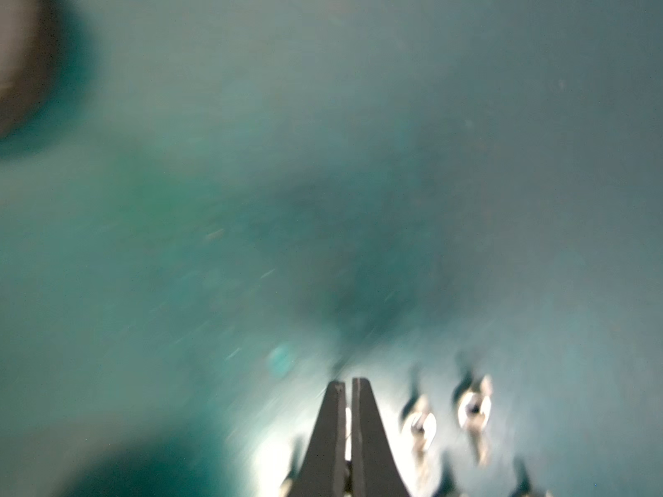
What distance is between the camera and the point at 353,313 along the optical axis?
148 millimetres

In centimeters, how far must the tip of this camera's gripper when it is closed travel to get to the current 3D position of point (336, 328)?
5.4

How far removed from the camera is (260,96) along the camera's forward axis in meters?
0.159

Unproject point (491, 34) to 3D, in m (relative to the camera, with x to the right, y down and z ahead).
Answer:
(0.089, -0.111, 0.155)

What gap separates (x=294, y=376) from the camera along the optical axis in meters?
0.148

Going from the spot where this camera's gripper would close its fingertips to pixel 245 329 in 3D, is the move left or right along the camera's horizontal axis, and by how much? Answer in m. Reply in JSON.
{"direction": "left", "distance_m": 0.046}

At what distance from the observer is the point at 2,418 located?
6.24 inches

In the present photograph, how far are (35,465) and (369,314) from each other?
20.1 cm

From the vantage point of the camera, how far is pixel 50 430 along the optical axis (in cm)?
15.6

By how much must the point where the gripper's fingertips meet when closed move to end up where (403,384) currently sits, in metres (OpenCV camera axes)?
(0.037, 0.015, 0.049)

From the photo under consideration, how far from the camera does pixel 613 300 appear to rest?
142mm

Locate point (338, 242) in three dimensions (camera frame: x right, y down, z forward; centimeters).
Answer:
(0.4, -0.3, 15.1)

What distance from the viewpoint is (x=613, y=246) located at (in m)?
0.144

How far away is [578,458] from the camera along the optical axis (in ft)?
0.452

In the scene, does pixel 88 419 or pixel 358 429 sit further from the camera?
pixel 88 419

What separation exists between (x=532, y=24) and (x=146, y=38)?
0.223m

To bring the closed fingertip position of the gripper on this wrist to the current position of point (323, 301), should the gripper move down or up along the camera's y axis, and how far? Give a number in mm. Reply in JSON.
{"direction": "up", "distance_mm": 24}

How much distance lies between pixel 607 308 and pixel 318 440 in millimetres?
160

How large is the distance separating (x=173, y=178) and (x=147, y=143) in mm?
26

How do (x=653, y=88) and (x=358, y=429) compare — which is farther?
(x=653, y=88)

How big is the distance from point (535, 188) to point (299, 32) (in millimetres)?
154

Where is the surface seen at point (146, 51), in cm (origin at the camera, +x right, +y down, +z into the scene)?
(-11.2, -11.1, 16.6)

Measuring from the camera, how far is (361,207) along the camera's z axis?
0.498 ft
